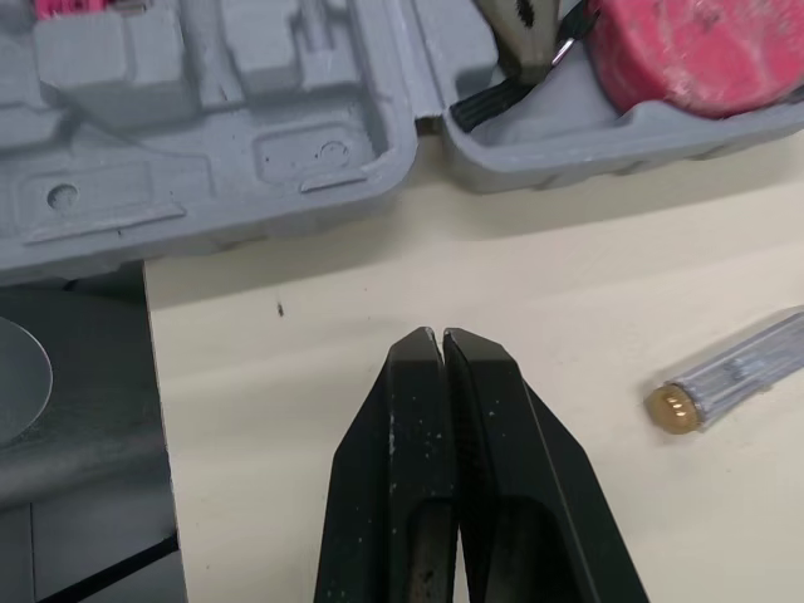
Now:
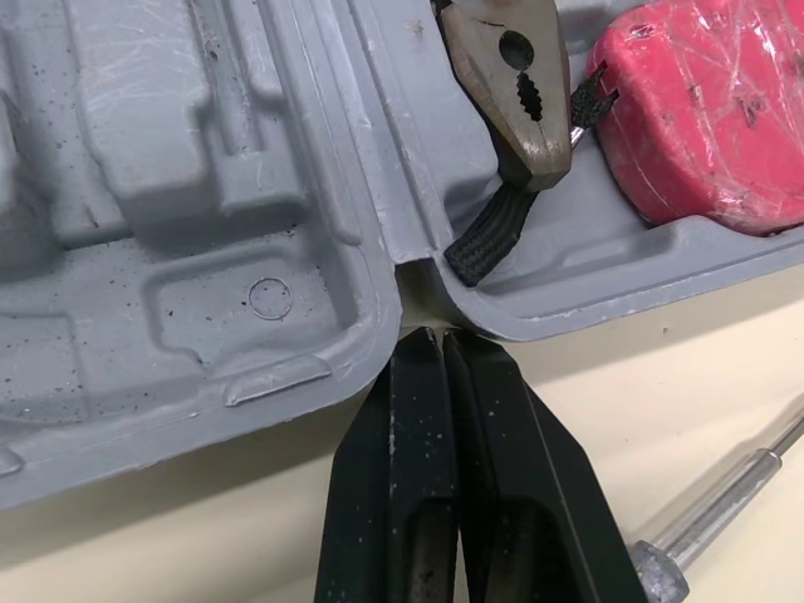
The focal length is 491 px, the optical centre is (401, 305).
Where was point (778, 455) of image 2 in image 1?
out of view
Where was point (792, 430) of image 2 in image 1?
out of view
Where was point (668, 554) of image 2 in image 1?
out of view
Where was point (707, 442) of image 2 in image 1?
out of view
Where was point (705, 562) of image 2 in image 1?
out of view
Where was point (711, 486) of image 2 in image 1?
out of view
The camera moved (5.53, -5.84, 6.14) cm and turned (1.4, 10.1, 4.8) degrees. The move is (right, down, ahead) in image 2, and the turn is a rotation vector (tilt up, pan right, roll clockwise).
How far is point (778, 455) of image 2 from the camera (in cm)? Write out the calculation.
Same point in image 1: out of view, so can't triangulate
Estimated depth ≈ 11.5 cm
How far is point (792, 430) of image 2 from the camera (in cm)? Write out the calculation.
Same point in image 1: out of view, so can't triangulate
Estimated depth ≈ 11.8 cm
